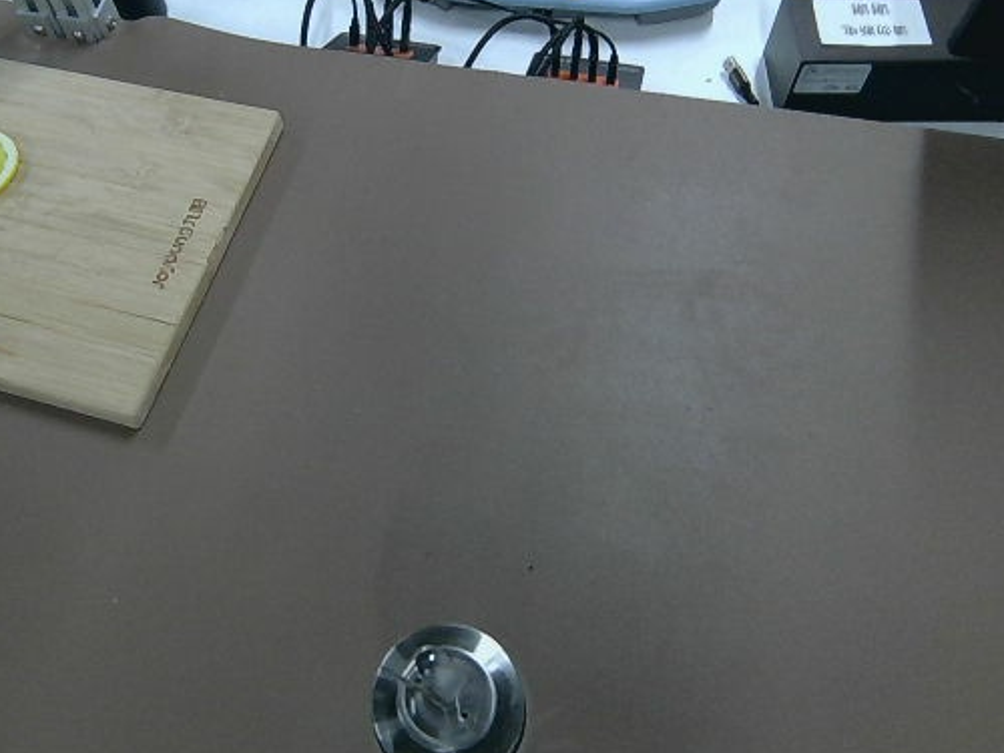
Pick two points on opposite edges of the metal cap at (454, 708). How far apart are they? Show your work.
True size ~ 5.0 cm
Endpoints: (374, 708), (525, 708)
Size in the image = 525 - 374 = 151 px
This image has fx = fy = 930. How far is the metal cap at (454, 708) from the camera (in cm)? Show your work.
Distance = focal length * true size / size in the image = 930 * 5.0 / 151 = 30.8 cm
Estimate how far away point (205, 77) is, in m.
0.677
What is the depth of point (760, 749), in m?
0.440
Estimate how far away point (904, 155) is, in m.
0.598
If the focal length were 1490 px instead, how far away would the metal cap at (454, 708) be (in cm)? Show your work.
Distance = focal length * true size / size in the image = 1490 * 5.0 / 151 = 49.3 cm
